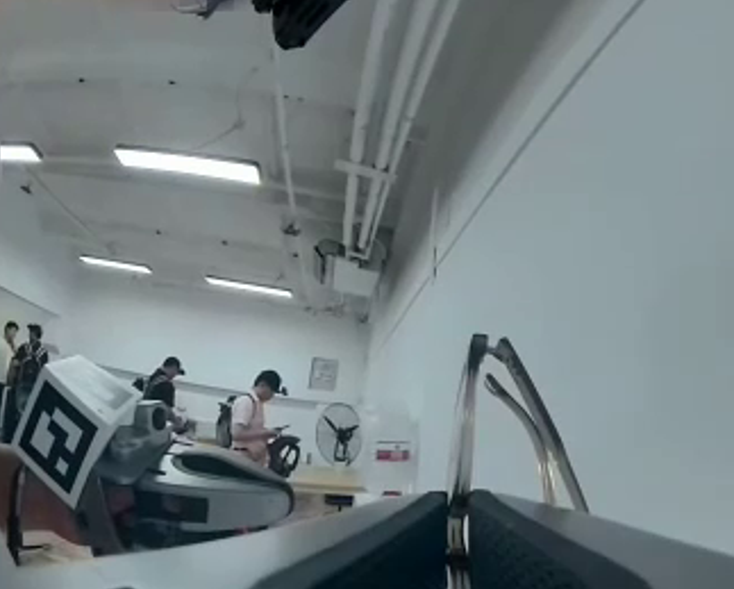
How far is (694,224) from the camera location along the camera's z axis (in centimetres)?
35.3

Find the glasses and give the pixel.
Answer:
(466, 408)

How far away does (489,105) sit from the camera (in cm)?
143.9

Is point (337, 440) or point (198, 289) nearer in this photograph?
point (337, 440)

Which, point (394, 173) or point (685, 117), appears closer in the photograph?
point (685, 117)

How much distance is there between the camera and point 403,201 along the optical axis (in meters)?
3.392

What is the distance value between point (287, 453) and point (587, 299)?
143.2cm

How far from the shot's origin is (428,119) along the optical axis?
2.493 metres

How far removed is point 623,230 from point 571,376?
306mm

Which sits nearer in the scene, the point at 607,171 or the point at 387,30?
the point at 607,171

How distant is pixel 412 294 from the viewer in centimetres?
240.4

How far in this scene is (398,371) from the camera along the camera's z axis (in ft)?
7.968

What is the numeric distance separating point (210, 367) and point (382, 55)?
4870 mm

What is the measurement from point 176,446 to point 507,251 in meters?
0.996

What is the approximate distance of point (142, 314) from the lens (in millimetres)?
5254

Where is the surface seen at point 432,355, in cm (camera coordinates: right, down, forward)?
(32.0, 30.5, 167.3)

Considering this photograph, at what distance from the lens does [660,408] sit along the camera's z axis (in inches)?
14.07

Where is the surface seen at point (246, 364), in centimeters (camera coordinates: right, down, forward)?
(-182.1, 101.5, 518.6)
